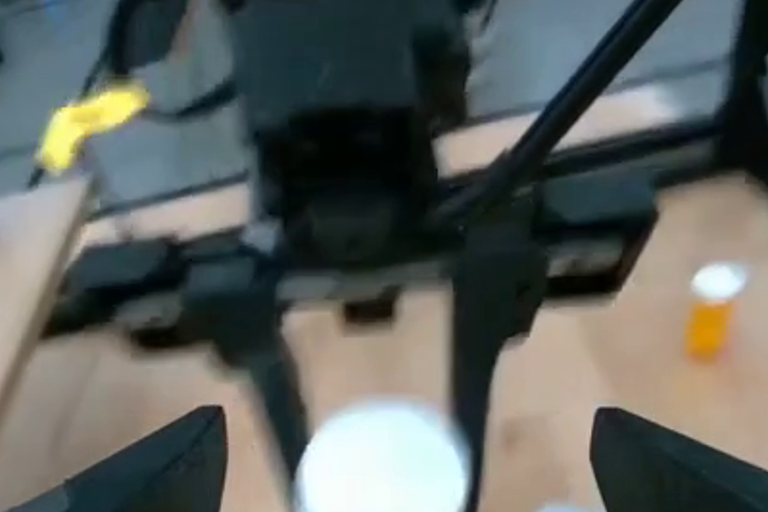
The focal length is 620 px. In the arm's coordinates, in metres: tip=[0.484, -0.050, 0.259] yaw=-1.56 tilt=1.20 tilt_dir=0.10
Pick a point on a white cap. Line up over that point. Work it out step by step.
White cap: pixel (381, 476)
Spot straight below the gripper: below the image
Gap right in the image: about -0.013 m
Gap up in the image: about 0.024 m
Image right, in the arm's axes = (cos(yaw), sin(yaw)) = (cos(-1.56), sin(-1.56)) = (0.011, -1.000)
Image up, in the arm's axes = (-sin(yaw), cos(yaw)) = (1.000, 0.011)
Move = gap right * image right + gap up * image up = -0.013 * (0.011, -1.000) + 0.024 * (1.000, 0.011) = (0.024, 0.013) m
Target = tip + move = (0.484, -0.050) + (0.024, 0.013) = (0.508, -0.037) m
Length of the move = sqrt(0.024^2 + 0.013^2) = 0.027 m
Lined up to begin with (within 0.02 m)? 0.027 >= 0.02, so no
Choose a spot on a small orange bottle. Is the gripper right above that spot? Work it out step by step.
Small orange bottle: pixel (719, 282)
Spot straight below the gripper: below the image
Gap right in the image: about 0.176 m
Gap up in the image: about 0.229 m
Image right, in the arm's axes = (cos(yaw), sin(yaw)) = (cos(-1.56), sin(-1.56)) = (0.011, -1.000)
Image up, in the arm's axes = (-sin(yaw), cos(yaw)) = (1.000, 0.011)
Move = gap right * image right + gap up * image up = 0.176 * (0.011, -1.000) + 0.229 * (1.000, 0.011) = (0.231, -0.173) m
Target = tip + move = (0.484, -0.050) + (0.231, -0.173) = (0.715, -0.223) m
Length of the move = sqrt(0.231^2 + (-0.173)^2) = 0.289 m
Lined up (within 0.02 m)? 0.289 >= 0.02, so no
